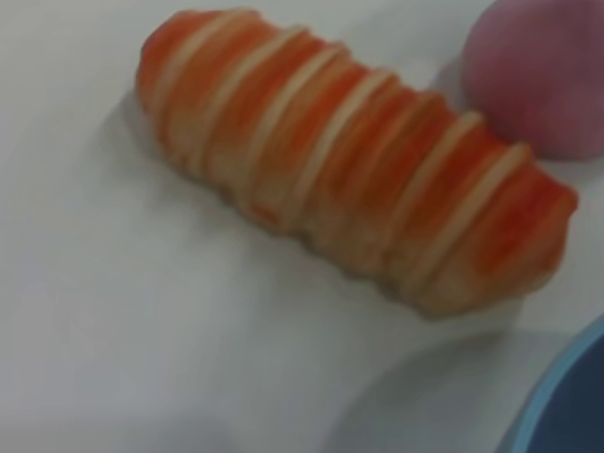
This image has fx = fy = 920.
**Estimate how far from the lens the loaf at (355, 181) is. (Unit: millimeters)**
Approximately 271 millimeters

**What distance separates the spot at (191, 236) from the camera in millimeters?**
Approximately 298 millimeters

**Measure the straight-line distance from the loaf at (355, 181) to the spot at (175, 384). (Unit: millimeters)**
Approximately 80 millimeters

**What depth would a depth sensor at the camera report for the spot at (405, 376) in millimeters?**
Approximately 278 millimeters

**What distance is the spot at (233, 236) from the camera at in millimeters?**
Approximately 299 millimeters

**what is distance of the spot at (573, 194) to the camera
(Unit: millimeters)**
Approximately 277 millimeters

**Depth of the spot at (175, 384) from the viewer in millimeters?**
Approximately 271 millimeters

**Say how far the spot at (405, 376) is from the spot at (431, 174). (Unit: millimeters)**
Approximately 60 millimeters

